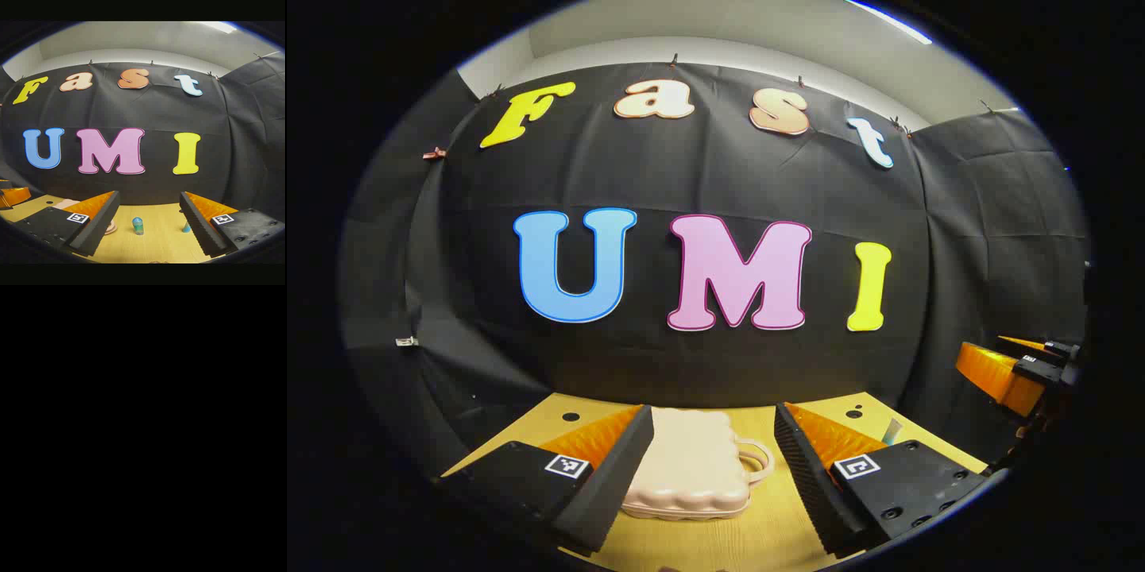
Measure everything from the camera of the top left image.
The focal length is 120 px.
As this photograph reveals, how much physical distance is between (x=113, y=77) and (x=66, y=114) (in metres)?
0.38

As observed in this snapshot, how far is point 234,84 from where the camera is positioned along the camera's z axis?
0.59 m

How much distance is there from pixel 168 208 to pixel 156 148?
43.5cm

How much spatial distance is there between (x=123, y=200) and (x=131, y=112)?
56.6cm

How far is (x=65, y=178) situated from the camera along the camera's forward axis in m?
0.58

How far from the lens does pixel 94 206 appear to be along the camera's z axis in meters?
0.09

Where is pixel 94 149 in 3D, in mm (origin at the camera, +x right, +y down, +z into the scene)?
(-249, 36, 583)

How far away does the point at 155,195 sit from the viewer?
629mm

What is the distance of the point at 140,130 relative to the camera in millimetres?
605

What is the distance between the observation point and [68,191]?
586 millimetres

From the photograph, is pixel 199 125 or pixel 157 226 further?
pixel 199 125

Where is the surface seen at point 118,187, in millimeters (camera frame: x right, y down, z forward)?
(-138, 283, 609)

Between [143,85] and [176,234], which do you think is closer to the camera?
[176,234]

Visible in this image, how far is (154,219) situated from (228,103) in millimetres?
1023

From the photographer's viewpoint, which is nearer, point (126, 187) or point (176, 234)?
point (176, 234)

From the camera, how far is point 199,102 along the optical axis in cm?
65.0

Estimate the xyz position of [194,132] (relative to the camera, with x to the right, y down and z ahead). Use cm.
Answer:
(30.1, -7.4, 64.5)

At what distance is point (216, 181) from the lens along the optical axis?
663mm

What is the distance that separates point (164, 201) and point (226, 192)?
497 millimetres

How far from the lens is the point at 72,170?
581mm

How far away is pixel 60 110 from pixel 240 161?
4.016ft
